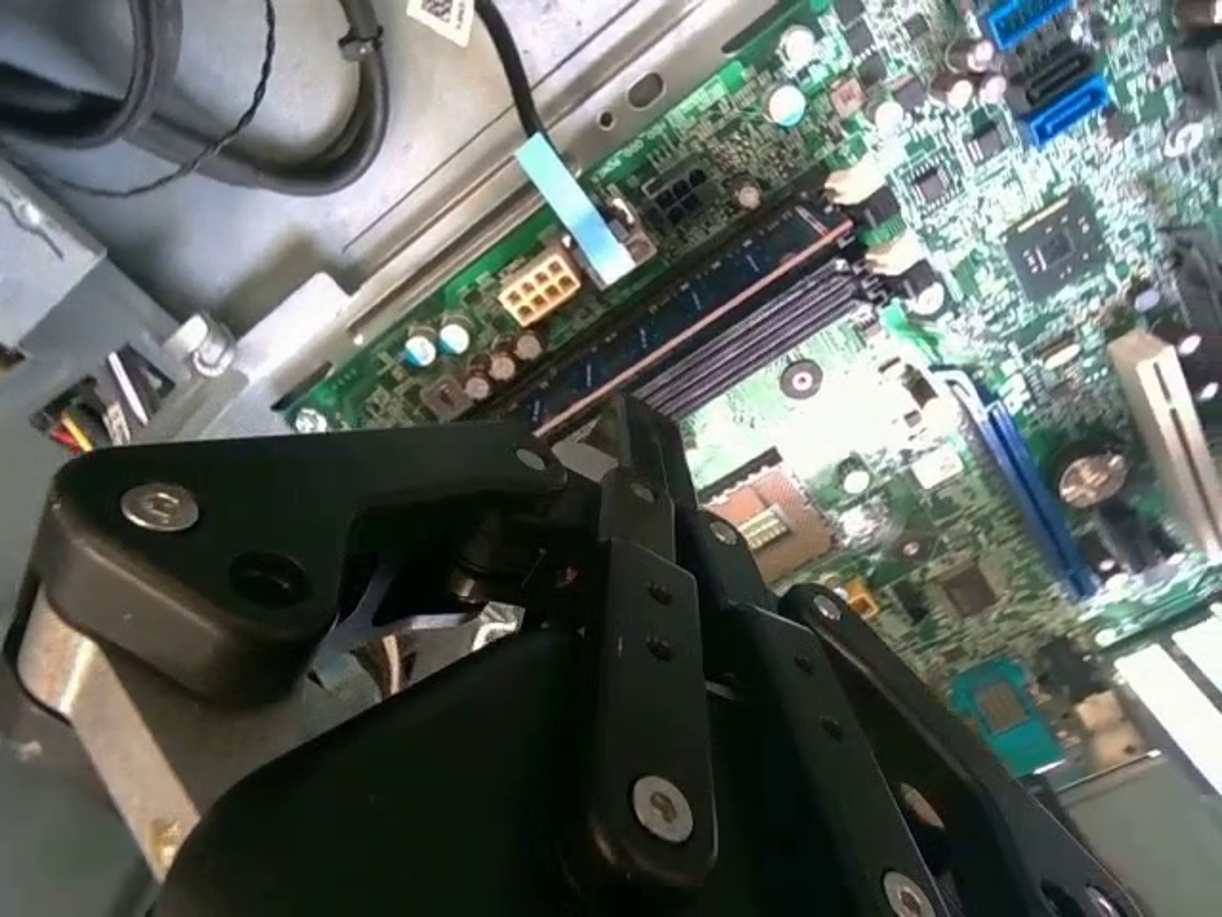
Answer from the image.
Please work out how wide the small white power connector located at (539, 291) is.
I'd estimate 1.3 cm.
I'd like to know the distance between the small white power connector located at (539, 291) and the ram located at (707, 287).
About 4.0 cm apart.
Actual length of the small white power connector located at (539, 291), please.
About 2.0 cm.
